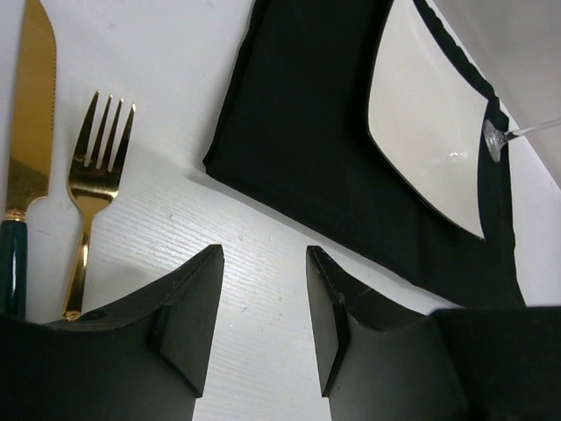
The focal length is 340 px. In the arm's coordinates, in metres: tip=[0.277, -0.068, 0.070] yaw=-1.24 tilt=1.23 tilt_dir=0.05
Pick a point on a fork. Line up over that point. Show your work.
Fork: at (92, 186)
Where the gripper would land: (202, 265)
Offset right in the image ≈ -0.064 m
Offset up in the image ≈ 0.036 m
Image right, in the arm's axes = (cos(yaw), sin(yaw)) = (cos(-1.24), sin(-1.24)) = (0.325, -0.946)
Image up, in the arm's axes = (-sin(yaw), cos(yaw)) = (0.946, 0.325)
Move = offset right × image right + offset up × image up = -0.064 × (0.325, -0.946) + 0.036 × (0.946, 0.325) = (0.013, 0.072) m
New position = tip + move = (0.277, -0.068) + (0.013, 0.072) = (0.290, 0.004) m
Distance to move = √(0.013² + 0.072²) = 0.073 m
Lined up before the move (within 0.02 m)? 0.073 ≥ 0.02, so no
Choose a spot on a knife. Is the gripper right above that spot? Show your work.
Knife: at (36, 79)
Where the gripper would land: (202, 265)
Offset right in the image ≈ -0.094 m
Offset up in the image ≈ 0.084 m
Image right, in the arm's axes = (cos(yaw), sin(yaw)) = (cos(-1.24), sin(-1.24)) = (0.325, -0.946)
Image up, in the arm's axes = (-sin(yaw), cos(yaw)) = (0.946, 0.325)
Move = offset right × image right + offset up × image up = -0.094 × (0.325, -0.946) + 0.084 × (0.946, 0.325) = (0.049, 0.116) m
New position = tip + move = (0.277, -0.068) + (0.049, 0.116) = (0.326, 0.048) m
Distance to move = √(0.049² + 0.116²) = 0.126 m
Lined up (within 0.02 m)? 0.126 ≥ 0.02, so no
